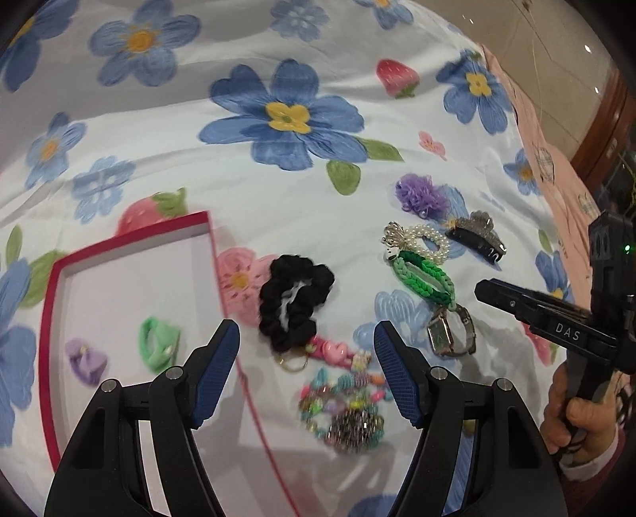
From the camera's point of view, how much farther is the spot at pixel x=458, y=224 than the spot at pixel x=115, y=347 in centimetres? Roughly is fine.
Roughly 12 centimetres

How far does the spot at pixel x=320, y=120 lie from the point of view of this shot in centimetres? Roughly is fine.
Roughly 37 centimetres

What's the camera depth reading for the spot at pixel x=363, y=374 in centimetres? Roughly is fine.
Roughly 18 centimetres

How far does the spot at pixel x=180, y=232 lie from the point of view of this shot in centimetres? Roughly is fine.
Roughly 22 centimetres

Estimate the distance that separates the spot at pixel x=115, y=347 and the spot at pixel x=180, y=232. In centimetres, please. Roughly is fine.
Roughly 13 centimetres

please estimate depth for the spot at pixel x=488, y=255
In centimetres, please. Roughly is fine.
Roughly 28 centimetres

